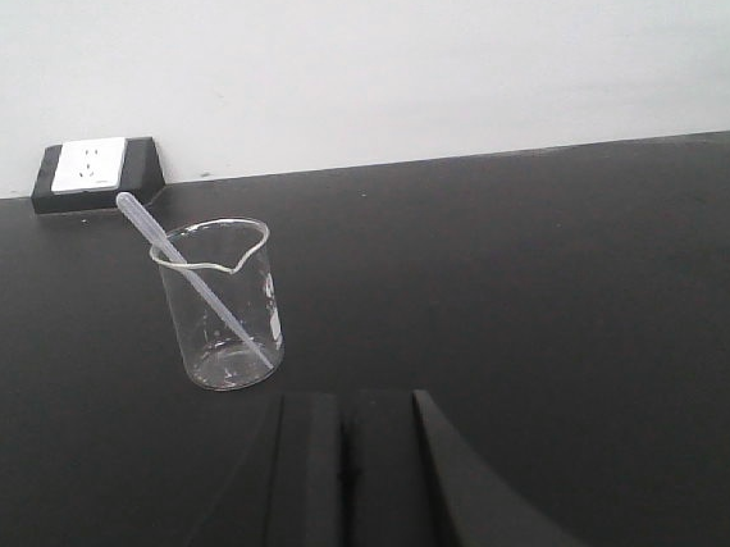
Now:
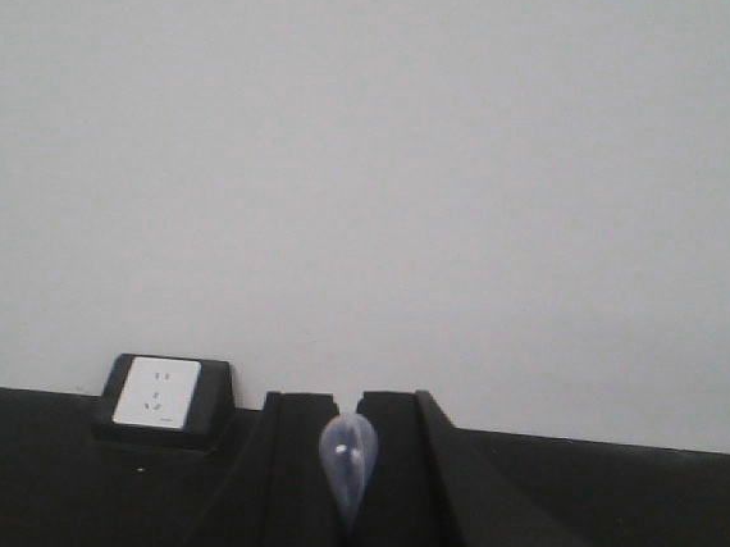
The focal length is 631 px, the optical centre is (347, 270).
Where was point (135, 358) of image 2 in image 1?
[63, 144]
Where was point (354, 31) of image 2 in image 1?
out of view
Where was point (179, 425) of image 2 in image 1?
[114, 183]
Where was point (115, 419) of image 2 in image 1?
[54, 189]
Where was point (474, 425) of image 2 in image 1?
[376, 158]
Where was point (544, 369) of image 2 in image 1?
[426, 91]
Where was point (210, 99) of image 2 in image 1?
out of view
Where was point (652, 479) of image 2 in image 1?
[521, 159]
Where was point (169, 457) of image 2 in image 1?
[110, 212]
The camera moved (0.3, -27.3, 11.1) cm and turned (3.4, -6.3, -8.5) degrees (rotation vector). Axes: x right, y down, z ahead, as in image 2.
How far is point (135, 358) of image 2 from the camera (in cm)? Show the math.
In image 1: (63, 144)
Lens distortion: small
Without the rotation = (63, 144) rotated by (-3.4, 6.3, 8.5) degrees = (163, 153)
Shift in y = 153 - 358 = -205 px
Pixels from centre = 153 - 270 = -117 px
Depth = (focal length * move down - pixels from centre * move ahead) / shift = (631 * (-27.3) - (-117) * 11.1) / (-205) = (-17226.3 - (-1298.7)) / (-205) = -15927.6 / (-205) = 77.7 cm
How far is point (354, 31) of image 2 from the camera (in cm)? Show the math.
In image 1: out of view, so can't triangulate
Depth ≈ 62.7 cm
